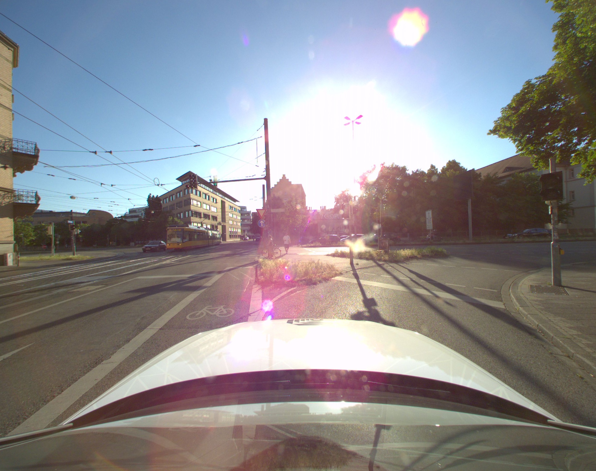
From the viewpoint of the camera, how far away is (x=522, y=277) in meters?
7.57

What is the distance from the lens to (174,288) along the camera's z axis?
681 cm

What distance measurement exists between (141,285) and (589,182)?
1716 centimetres

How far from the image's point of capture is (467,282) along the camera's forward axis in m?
7.01

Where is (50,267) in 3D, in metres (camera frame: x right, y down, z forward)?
(-15.99, 2.07, 14.19)

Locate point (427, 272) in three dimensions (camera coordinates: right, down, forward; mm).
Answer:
(4960, 1490, 8833)

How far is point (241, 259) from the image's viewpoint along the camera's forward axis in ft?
51.7

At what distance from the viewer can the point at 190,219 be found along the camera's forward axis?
67.2 meters

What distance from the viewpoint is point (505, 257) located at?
41.8 ft

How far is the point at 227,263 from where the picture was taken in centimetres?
1349

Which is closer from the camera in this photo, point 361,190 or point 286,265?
point 286,265

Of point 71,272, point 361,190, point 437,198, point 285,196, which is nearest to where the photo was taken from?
point 71,272

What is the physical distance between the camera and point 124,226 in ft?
232

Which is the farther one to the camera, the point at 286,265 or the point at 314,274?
the point at 286,265

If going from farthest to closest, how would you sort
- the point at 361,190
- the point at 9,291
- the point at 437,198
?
the point at 361,190, the point at 437,198, the point at 9,291

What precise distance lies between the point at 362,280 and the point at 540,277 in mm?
5718

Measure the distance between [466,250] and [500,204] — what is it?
27513 mm

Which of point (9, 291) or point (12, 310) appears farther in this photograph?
point (9, 291)

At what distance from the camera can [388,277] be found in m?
7.78

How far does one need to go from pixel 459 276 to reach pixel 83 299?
450 inches

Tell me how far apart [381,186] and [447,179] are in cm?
2009

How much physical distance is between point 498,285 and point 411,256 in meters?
6.73

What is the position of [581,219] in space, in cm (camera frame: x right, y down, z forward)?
(4901, -249, 3910)
